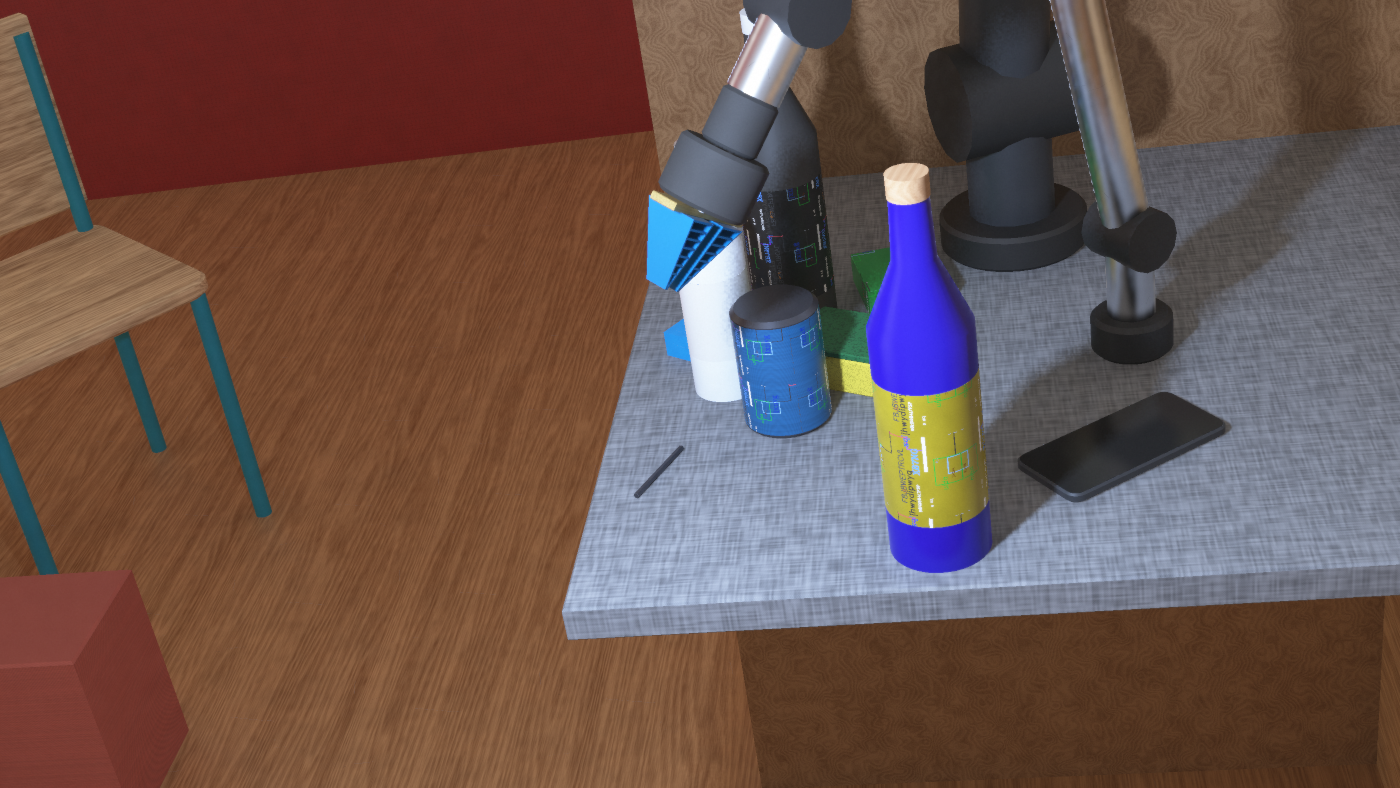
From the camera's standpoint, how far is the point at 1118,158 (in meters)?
1.478

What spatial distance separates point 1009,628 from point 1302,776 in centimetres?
42.5

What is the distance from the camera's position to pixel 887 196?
1.239 m

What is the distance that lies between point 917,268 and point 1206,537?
0.994ft

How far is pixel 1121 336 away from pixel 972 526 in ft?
0.992

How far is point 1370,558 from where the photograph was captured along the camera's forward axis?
1.294 meters

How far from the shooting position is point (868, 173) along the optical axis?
6.544 ft

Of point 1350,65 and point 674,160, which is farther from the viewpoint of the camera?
point 1350,65

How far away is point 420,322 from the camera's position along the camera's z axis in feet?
12.519

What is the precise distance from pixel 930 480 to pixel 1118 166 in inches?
13.49

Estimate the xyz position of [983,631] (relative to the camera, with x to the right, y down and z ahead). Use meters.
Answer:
(0.349, 0.293, 2.287)

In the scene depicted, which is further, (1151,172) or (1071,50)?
(1151,172)

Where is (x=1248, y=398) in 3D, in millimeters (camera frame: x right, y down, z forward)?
(442, 4, 1497)

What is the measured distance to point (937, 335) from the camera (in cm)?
125.9

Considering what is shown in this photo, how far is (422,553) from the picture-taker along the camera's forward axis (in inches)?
120.52

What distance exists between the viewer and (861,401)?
5.183ft

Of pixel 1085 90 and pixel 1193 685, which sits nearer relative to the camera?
pixel 1085 90

